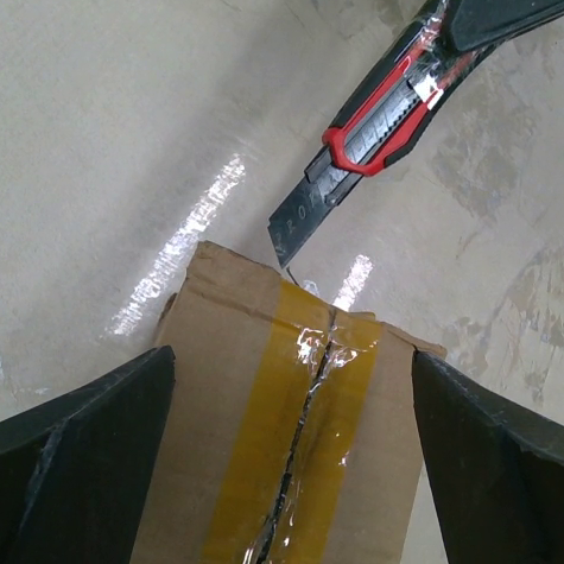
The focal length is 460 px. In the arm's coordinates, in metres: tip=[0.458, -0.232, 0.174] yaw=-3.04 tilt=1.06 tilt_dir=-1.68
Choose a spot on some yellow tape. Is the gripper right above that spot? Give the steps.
Yellow tape: pixel (299, 337)
Going straight down, the gripper lands at: (275, 360)
Gap right in the image ≈ 0.009 m
Gap up in the image ≈ 0.008 m
Image right, in the arm's axes = (cos(yaw), sin(yaw)) = (cos(-3.04), sin(-3.04)) = (-0.995, -0.101)
Image up, in the arm's axes = (-sin(yaw), cos(yaw)) = (0.101, -0.995)
Move = gap right · image right + gap up · image up = 0.009 · (-0.995, -0.101) + 0.008 · (0.101, -0.995) = (-0.008, -0.009) m
Goal = tip + move = (0.458, -0.232) + (-0.008, -0.009) = (0.450, -0.241) m
Distance to move = √((-0.008)² + (-0.009)²) = 0.012 m
Lined up (within 0.02 m)? 0.012 < 0.02, so yes
